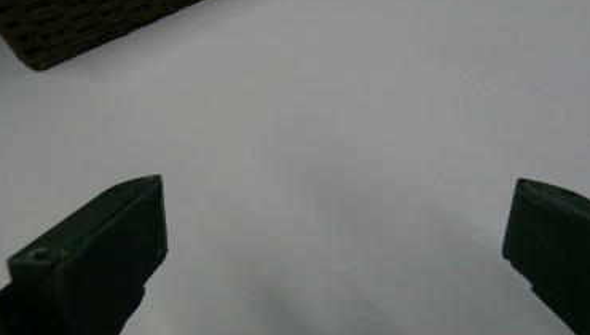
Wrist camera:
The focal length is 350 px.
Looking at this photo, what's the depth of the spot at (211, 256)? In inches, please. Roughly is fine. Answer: 7 inches
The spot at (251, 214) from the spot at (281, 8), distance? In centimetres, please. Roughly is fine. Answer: 24 centimetres
